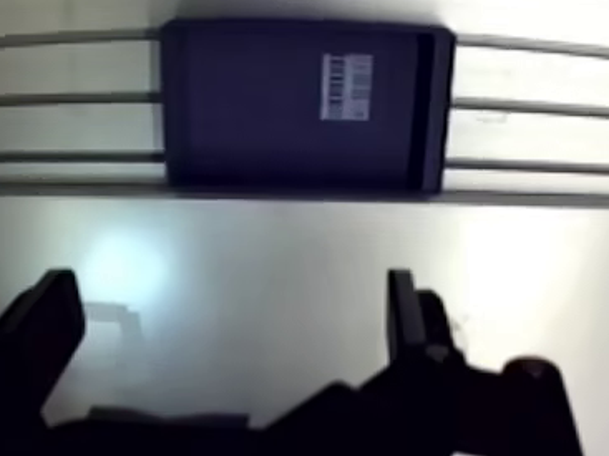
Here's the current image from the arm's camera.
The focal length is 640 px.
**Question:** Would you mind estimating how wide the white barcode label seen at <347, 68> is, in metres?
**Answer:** 0.036 m.

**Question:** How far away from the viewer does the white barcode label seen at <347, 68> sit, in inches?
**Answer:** 18.2 in.

